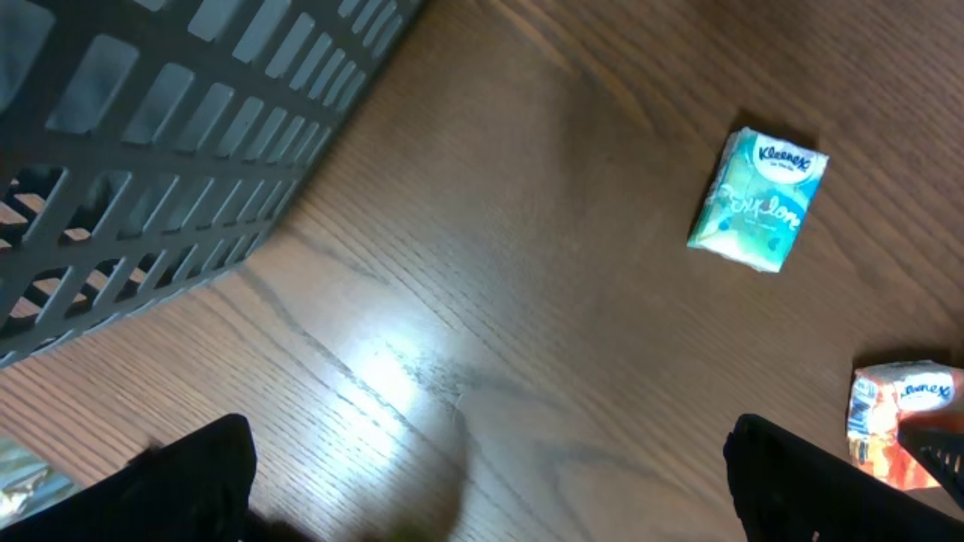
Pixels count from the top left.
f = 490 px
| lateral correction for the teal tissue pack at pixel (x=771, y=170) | Right. |
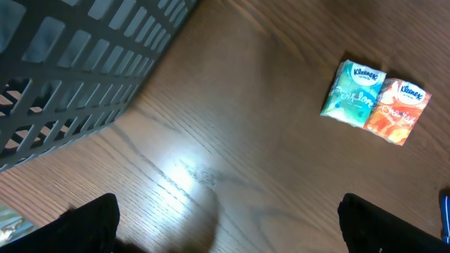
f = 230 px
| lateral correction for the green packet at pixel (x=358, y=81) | Right. |
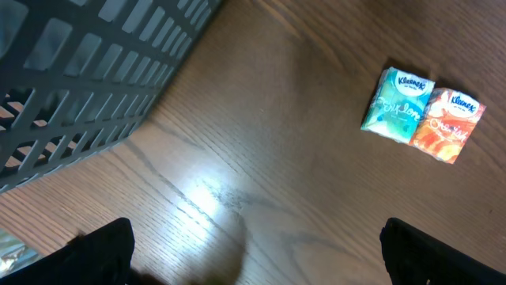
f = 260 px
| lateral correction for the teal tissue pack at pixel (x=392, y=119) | Right. |
